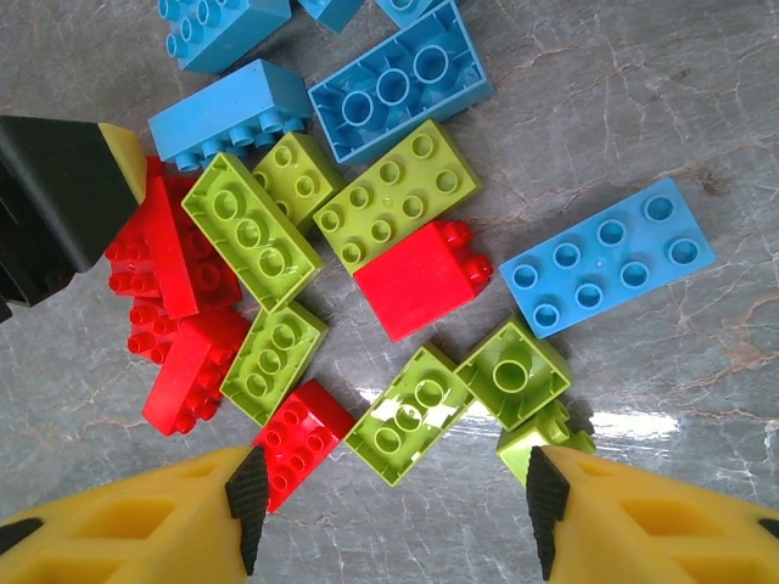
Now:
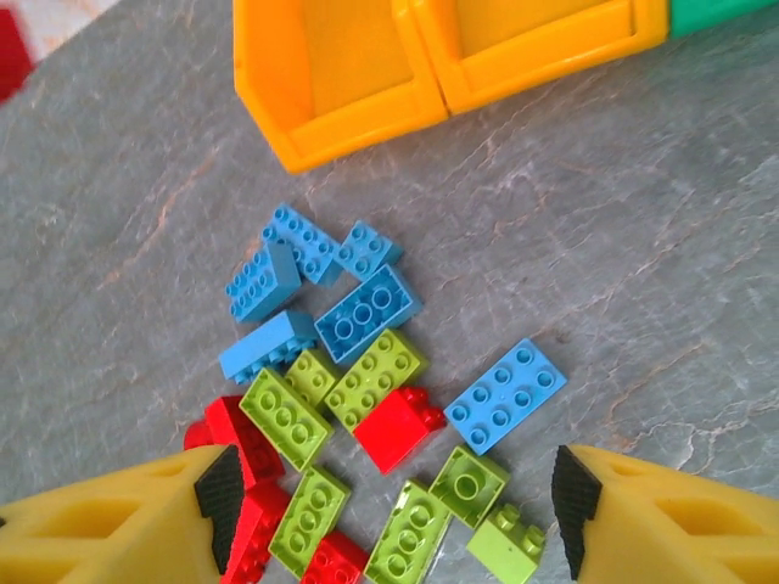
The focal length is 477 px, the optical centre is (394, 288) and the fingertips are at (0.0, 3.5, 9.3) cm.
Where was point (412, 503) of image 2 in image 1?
[420, 373]
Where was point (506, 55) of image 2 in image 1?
out of view
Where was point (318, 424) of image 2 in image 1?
[300, 251]
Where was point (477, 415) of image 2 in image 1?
[554, 284]
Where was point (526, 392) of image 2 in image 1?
[644, 266]
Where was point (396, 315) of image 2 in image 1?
[449, 100]
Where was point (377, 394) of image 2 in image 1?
[399, 224]
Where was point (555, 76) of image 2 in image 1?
out of view
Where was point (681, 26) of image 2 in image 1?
out of view
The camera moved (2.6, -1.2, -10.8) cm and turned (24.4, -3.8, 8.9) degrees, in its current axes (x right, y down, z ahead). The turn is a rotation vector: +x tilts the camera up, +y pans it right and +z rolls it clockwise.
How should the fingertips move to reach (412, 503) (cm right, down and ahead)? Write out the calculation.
Same point in image 1: (420, 373)
Lens distortion: small
Corrected for the turn = (420, 373) rotated by (-24.4, 3.8, -8.9) degrees = (494, 607)
Disparity in y = 607 − 503 = 104 px
Pixels from centre = 607 − 288 = 319 px
Depth = (focal length × move down − pixels from centre × move ahead) ÷ disparity = (477 × (-1.2) − 319 × (-10.8)) ÷ 104 = (-572.4 − (-3445.2)) ÷ 104 = 2872.8 ÷ 104 = 27.6 cm
Right of the camera = (x − centre x) × depth ÷ focal length = (412 − 394) × 27.6 ÷ 477 = 1.0 cm
Down from the camera = (y − centre y) × depth ÷ focal length = (503 − 288) × 27.6 ÷ 477 = 12.4 cm
Offset = (right, down, depth) − fingertips = (1.0, 12.4, 27.6) − (0.0, 3.5, 9.3) = (1.0, 8.9, 18.3) cm
Would the fingertips close on that exact spot? no
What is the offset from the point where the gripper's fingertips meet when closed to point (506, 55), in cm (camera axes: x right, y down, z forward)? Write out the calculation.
Same point in image 1: out of view, so can't triangulate
Depth ≈ 26.4 cm
Right of the camera = (x − centre x) × depth ÷ focal length = (506 − 394) × 26.4 ÷ 477 = 6.2 cm
Down from the camera = (y − centre y) × depth ÷ focal length = (55 − 288) × 26.4 ÷ 477 = -12.9 cm
Offset = (right, down, depth) − fingertips = (6.2, -12.9, 26.4) − (0.0, 3.5, 9.3) = (6.2, -16.4, 17.1) cm
Would the fingertips close on that exact spot? no
